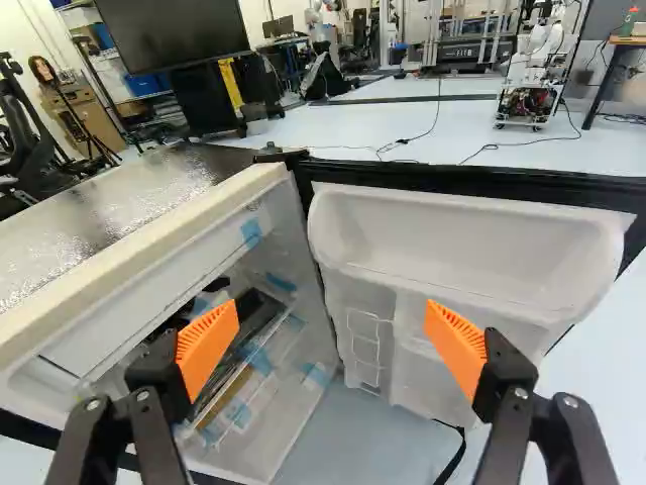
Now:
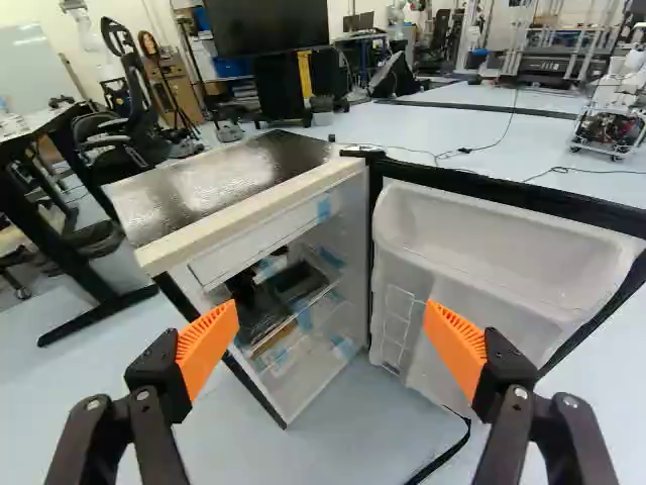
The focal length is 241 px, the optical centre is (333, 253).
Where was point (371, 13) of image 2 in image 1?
[290, 17]
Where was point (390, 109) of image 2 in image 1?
[325, 110]
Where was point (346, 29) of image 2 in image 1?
[267, 35]
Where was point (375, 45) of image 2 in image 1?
[300, 49]
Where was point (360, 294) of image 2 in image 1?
[321, 316]
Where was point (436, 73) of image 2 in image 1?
[363, 71]
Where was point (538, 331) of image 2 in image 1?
[521, 338]
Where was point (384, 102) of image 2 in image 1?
[318, 104]
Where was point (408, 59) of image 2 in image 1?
[334, 59]
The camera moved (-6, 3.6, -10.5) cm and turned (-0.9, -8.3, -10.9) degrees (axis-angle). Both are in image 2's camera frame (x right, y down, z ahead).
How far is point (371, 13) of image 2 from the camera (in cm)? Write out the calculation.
Same point in image 1: (290, 17)
Lens distortion: too large to triangulate
Estimated depth ≈ 523.4 cm
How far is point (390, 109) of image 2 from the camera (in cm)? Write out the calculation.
Same point in image 1: (325, 110)
Lens distortion: small
With the camera's turn undone = (325, 110) rotated by (0.9, 8.3, 10.9) degrees = (388, 107)
Shift in x = 388 - 390 = -2 px, too small to triangulate
Estimated depth ≈ 416.9 cm
